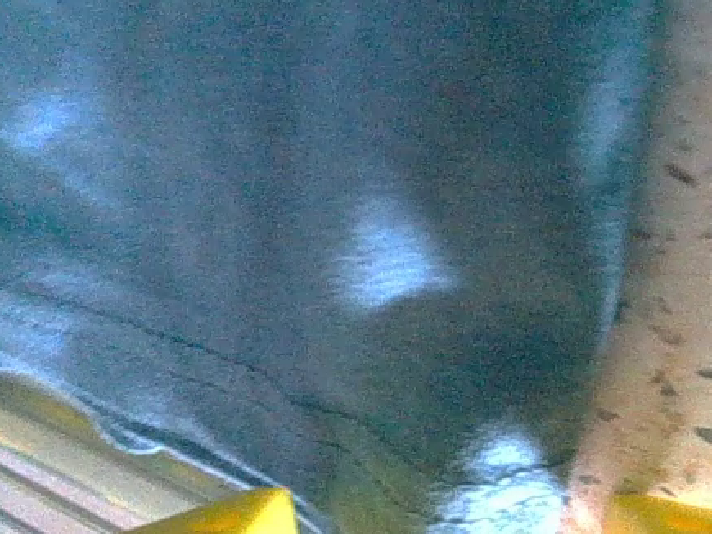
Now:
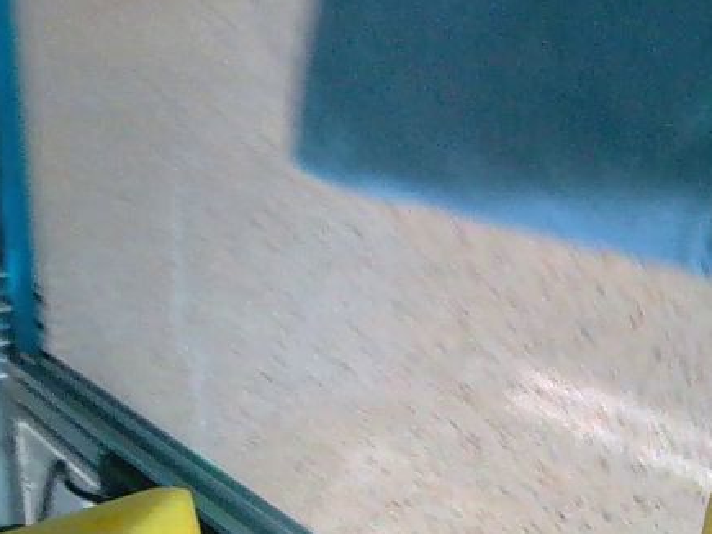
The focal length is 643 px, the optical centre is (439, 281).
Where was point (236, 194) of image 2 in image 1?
out of view
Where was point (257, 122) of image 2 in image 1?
out of view
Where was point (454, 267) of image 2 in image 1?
out of view
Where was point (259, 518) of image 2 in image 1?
out of view
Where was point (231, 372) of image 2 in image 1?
out of view
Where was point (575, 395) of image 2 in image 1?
out of view
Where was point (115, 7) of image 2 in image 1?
out of view
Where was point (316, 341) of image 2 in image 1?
out of view
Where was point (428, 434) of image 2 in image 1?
out of view
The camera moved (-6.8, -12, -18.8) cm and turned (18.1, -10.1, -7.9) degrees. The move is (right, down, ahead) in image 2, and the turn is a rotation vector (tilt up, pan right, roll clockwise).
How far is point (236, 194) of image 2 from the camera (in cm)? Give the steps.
Match in image 1: out of view, so can't triangulate
Depth ~ 37.6 cm
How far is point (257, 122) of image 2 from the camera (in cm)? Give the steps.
Match in image 1: out of view, so can't triangulate
Depth ~ 35.3 cm
